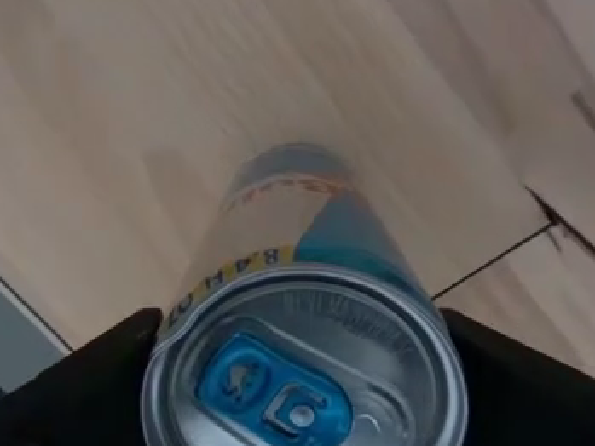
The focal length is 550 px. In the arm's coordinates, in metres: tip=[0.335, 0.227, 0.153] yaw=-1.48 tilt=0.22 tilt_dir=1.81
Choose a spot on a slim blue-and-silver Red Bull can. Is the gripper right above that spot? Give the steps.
Slim blue-and-silver Red Bull can: pixel (300, 388)
Where the gripper would land: (300, 338)
Error right in the image ≈ 0.003 m
Error up in the image ≈ 0.004 m
Image right, in the arm's axes = (cos(yaw), sin(yaw)) = (cos(-1.48), sin(-1.48)) = (0.091, -0.996)
Image up, in the arm's axes = (-sin(yaw), cos(yaw)) = (0.996, 0.091)
Move = error right × image right + error up × image up = 0.003 × (0.091, -0.996) + 0.004 × (0.996, 0.091) = (0.004, -0.003) m
Goal = tip + move = (0.335, 0.227) + (0.004, -0.003) = (0.339, 0.224) m
Distance to move = √(0.004² + (-0.003)²) = 0.005 m
Lined up (within 0.02 m)? 0.005 < 0.02, so yes
